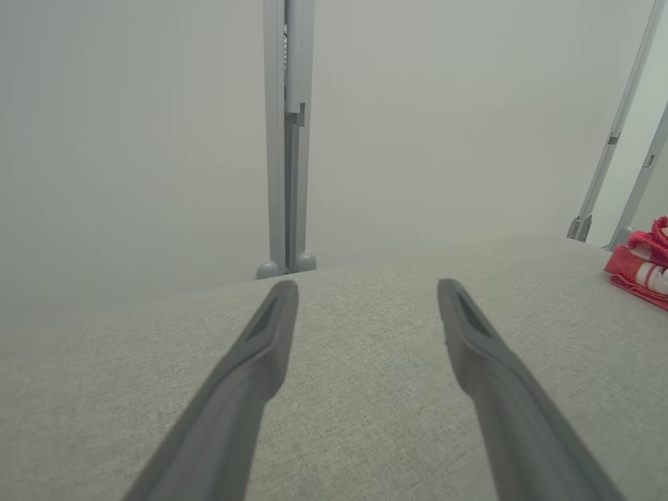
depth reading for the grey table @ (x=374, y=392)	198 millimetres
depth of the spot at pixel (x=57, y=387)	203 millimetres
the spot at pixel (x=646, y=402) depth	191 millimetres
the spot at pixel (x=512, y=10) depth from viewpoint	657 millimetres
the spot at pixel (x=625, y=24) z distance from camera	810 millimetres
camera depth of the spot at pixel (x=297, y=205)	636 millimetres
